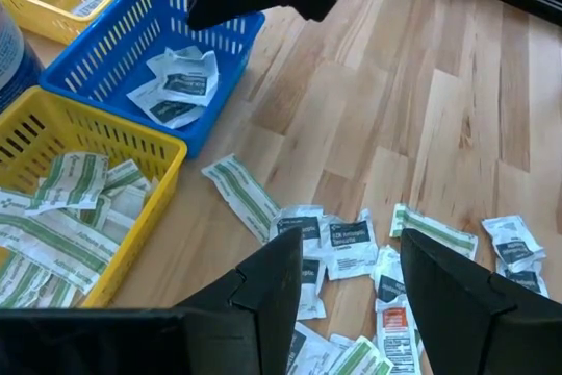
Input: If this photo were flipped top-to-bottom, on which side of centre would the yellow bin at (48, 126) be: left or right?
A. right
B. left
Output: B
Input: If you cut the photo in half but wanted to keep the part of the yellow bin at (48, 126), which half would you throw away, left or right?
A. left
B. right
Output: B
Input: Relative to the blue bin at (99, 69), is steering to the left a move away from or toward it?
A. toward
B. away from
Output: A
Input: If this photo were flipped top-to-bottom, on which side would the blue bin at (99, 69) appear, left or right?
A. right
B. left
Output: B
